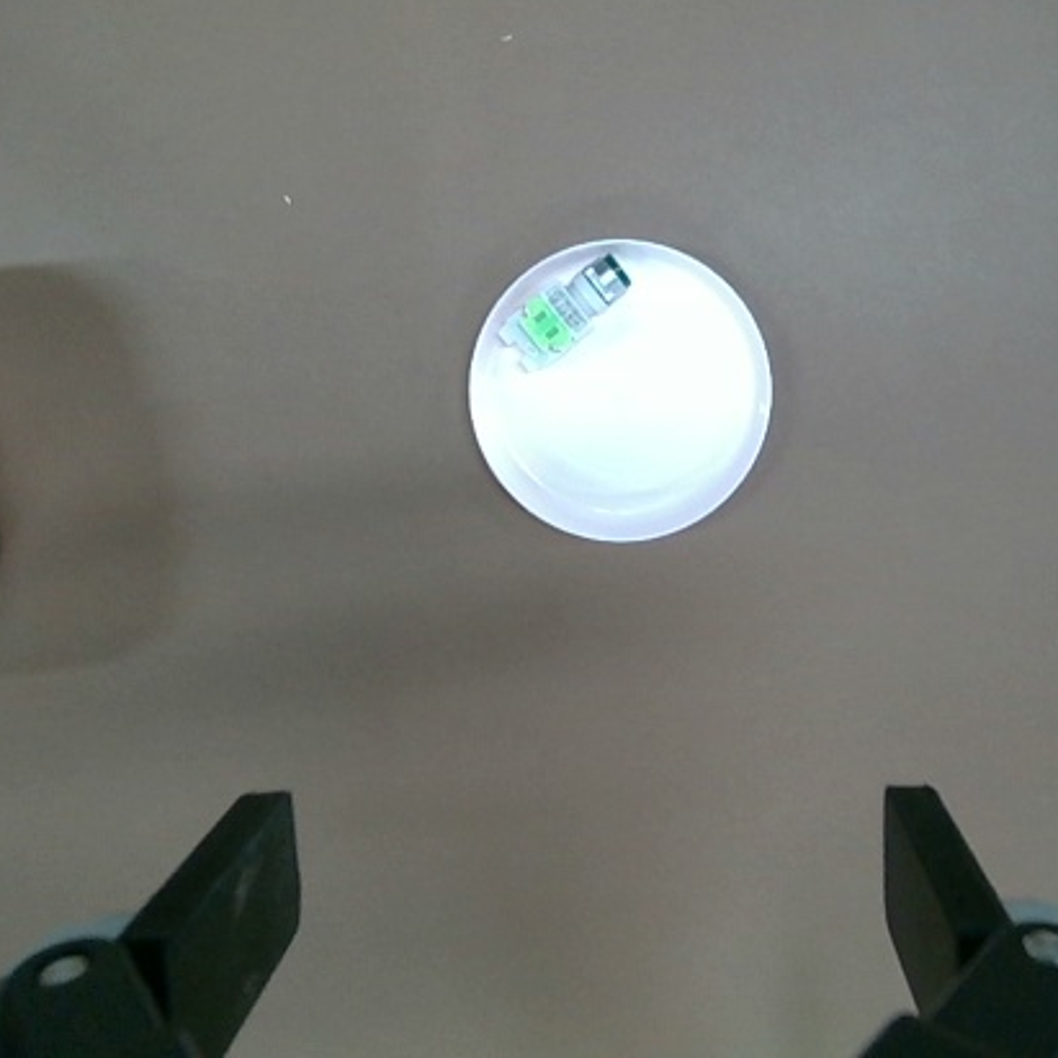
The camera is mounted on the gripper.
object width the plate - 185 mm
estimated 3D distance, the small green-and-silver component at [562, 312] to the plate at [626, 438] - 90 mm
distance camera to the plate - 626 mm
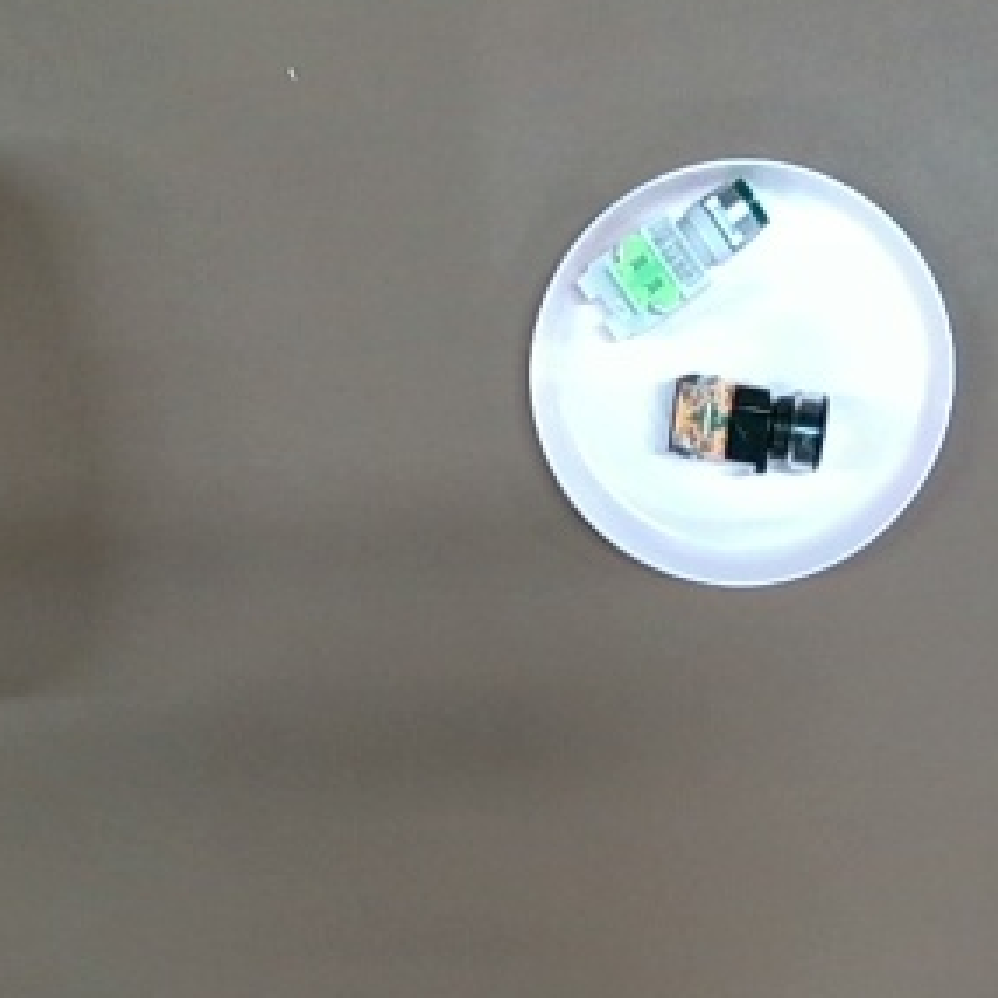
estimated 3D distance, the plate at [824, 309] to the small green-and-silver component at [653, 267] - 80 mm
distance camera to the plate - 596 mm
